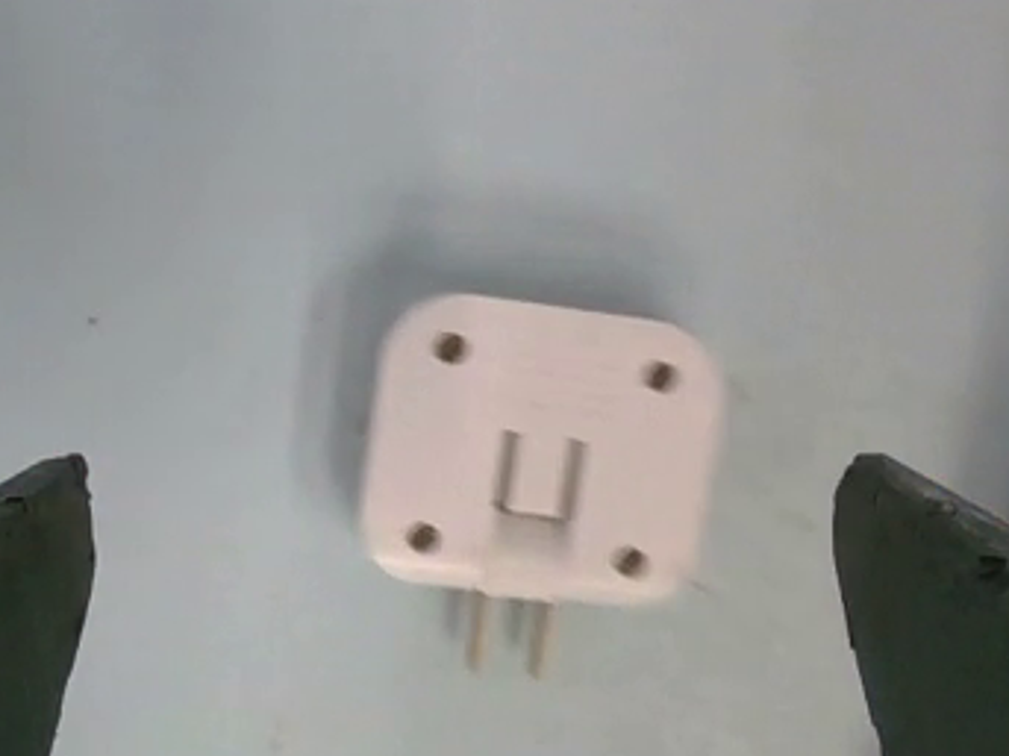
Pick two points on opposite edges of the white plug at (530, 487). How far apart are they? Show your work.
True size ≈ 6.4 cm
Endpoints: (368, 464), (703, 512)
Apparent size = √((703 - 368)² + (512 - 464)²) = 338 px
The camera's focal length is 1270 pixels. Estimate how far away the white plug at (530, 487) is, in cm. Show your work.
Depth = focal length × true size / apparent size = 1270 × 6.4 / 338 = 24.0 cm
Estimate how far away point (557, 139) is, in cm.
24.8
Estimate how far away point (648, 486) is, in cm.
23.9
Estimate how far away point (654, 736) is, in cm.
26.1
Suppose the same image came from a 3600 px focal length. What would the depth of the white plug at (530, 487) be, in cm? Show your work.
Depth = focal length × true size / apparent size = 3600 × 6.4 / 338 = 68.2 cm
